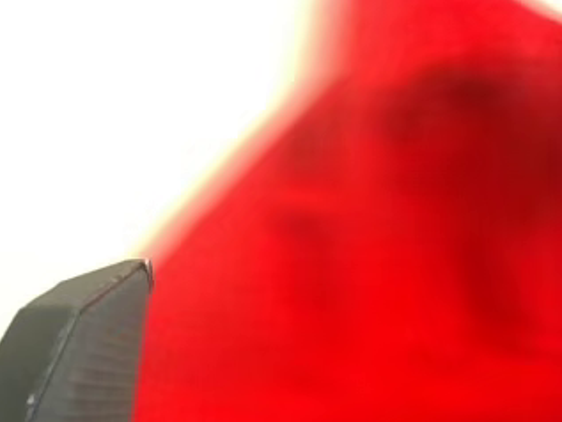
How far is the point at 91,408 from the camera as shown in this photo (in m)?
0.07

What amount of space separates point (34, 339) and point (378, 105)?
0.21 metres

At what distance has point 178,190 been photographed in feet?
0.66

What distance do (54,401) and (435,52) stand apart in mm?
260

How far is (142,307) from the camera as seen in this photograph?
0.10 metres

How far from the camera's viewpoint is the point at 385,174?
242 mm

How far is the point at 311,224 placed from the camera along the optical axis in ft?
0.71

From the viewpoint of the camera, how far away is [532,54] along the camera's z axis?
328 millimetres

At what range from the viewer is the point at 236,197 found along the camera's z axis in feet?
0.69

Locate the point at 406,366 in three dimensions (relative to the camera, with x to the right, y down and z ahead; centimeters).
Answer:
(3.7, 4.5, 20.3)

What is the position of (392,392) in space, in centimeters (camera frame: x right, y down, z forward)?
(3.1, 5.1, 19.5)

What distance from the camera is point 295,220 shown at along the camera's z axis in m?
0.21

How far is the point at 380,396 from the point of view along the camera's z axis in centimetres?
19.2

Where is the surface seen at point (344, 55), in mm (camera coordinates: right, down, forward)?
(25, -60, 271)
